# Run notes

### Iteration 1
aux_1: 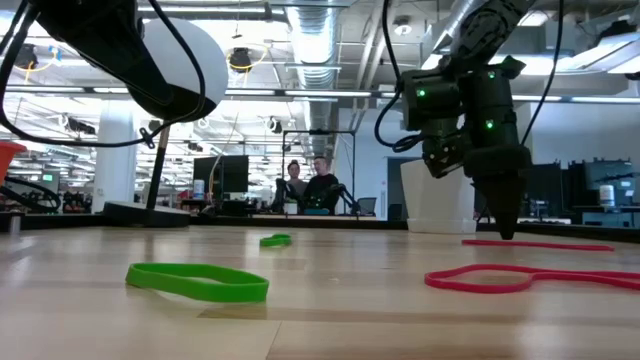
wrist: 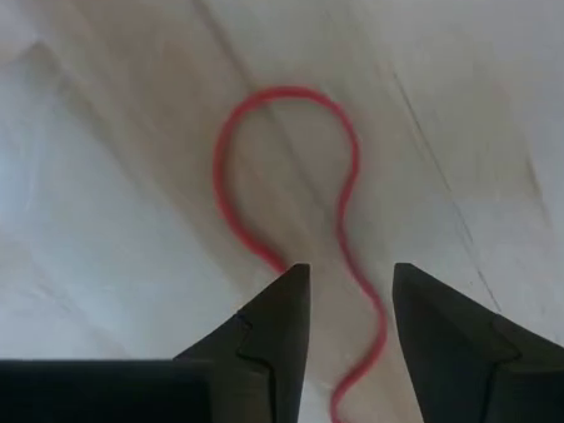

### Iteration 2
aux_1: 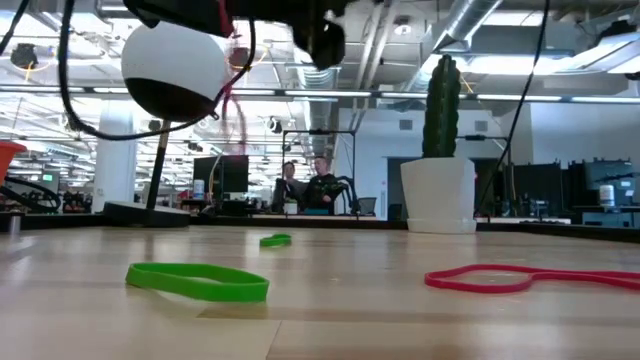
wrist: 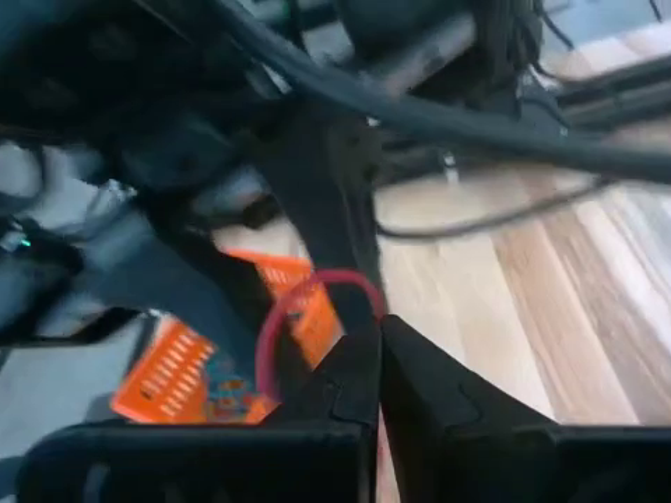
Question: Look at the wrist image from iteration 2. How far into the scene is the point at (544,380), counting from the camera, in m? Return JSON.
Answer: {"estimate_m": 0.291}

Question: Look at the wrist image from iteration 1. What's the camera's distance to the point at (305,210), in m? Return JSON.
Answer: {"estimate_m": 0.112}

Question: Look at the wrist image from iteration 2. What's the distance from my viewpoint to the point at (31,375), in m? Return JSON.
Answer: {"estimate_m": 1.729}

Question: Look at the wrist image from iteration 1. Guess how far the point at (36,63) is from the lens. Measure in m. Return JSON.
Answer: {"estimate_m": 0.098}

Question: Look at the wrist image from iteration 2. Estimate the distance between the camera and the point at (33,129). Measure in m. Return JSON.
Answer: {"estimate_m": 0.113}

